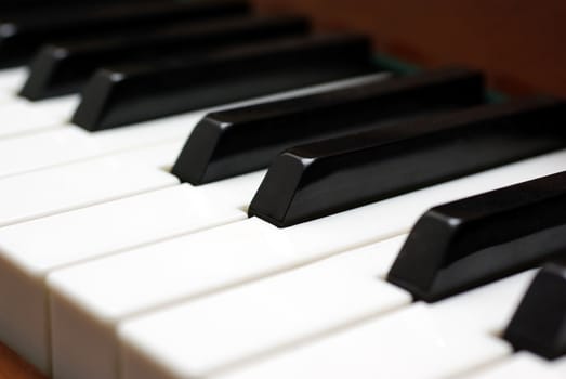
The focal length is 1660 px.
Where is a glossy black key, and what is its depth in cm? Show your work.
Pixel: (316, 120)
Edges: (178, 159), (481, 77)
Apparent span = √((481 - 178)² + (159 - 77)²) = 314 px
True span ≈ 6.5 cm
Distance = focal length · true span / apparent span = 1660 · 6.5 / 314 = 34.4 cm
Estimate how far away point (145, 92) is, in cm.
36.8
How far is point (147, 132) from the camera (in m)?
0.360
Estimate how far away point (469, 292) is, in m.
0.281
